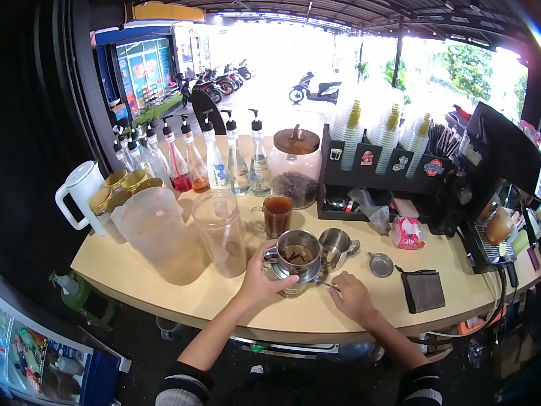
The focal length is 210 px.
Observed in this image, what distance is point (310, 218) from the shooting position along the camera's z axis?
0.60m

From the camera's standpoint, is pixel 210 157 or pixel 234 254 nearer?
pixel 234 254

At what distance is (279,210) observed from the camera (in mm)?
479

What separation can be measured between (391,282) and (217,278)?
449 millimetres

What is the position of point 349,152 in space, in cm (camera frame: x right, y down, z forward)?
(20.8, -13.4, 51.4)

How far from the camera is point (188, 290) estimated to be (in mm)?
451

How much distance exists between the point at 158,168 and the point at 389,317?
0.77 m

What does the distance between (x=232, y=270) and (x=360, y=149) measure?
16.99 inches

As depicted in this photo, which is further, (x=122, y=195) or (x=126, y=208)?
(x=122, y=195)

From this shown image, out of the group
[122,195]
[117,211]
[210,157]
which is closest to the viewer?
[117,211]

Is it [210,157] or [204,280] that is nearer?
[204,280]

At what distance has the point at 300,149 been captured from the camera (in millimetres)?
495

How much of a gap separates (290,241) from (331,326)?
22.0 cm

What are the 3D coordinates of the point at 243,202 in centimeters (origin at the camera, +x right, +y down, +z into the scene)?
(-8.7, -0.3, 66.9)

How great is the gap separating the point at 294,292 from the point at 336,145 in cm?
35.3

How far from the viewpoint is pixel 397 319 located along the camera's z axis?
1.231ft

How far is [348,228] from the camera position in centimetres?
58.0

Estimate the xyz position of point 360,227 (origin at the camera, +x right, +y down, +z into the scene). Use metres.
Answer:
(0.270, 0.072, 0.581)

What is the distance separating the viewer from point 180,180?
70.8 cm

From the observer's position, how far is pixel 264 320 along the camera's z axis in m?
0.40

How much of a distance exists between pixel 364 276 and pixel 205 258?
1.356 ft

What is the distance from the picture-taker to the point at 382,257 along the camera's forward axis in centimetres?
49.6

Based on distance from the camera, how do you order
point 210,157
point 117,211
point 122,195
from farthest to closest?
point 210,157 → point 122,195 → point 117,211
